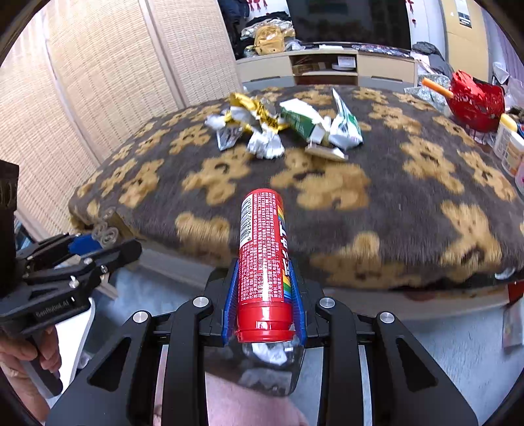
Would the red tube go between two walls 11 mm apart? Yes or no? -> no
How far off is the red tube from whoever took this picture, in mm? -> 81 mm
